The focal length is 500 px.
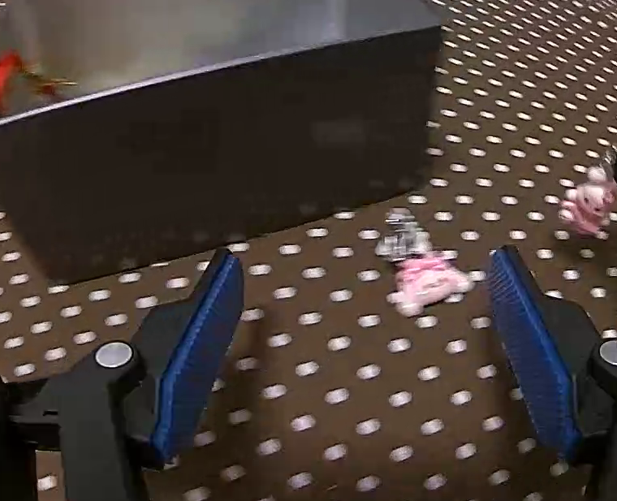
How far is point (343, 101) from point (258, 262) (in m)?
0.059

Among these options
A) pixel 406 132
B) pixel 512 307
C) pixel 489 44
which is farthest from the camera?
pixel 489 44

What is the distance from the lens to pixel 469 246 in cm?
16.0

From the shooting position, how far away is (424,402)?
13.3 cm

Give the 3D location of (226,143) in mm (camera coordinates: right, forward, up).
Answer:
(-22, 131, 28)

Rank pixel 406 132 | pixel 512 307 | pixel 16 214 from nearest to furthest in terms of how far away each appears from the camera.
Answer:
pixel 512 307 < pixel 16 214 < pixel 406 132

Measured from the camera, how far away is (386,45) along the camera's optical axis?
0.122 metres

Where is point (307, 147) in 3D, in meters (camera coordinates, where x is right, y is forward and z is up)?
(0.000, 0.142, 0.030)

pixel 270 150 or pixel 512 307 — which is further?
pixel 270 150

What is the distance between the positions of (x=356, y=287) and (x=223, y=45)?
121 mm

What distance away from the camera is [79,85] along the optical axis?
19.4cm

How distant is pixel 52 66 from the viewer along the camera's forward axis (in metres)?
0.181

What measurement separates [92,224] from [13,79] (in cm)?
5.8

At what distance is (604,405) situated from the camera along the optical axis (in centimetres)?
6.7

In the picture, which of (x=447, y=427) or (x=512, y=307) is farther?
(x=447, y=427)

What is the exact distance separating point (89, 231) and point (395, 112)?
9.8 centimetres

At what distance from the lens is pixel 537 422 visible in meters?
0.080

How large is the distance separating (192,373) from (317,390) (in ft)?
0.182

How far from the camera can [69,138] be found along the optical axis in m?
0.113

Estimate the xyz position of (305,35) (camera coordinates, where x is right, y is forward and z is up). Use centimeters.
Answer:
(-0.2, 20.9, 9.5)

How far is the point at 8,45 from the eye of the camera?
146 mm

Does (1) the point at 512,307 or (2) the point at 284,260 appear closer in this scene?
(1) the point at 512,307

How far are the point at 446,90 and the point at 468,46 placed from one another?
0.137ft
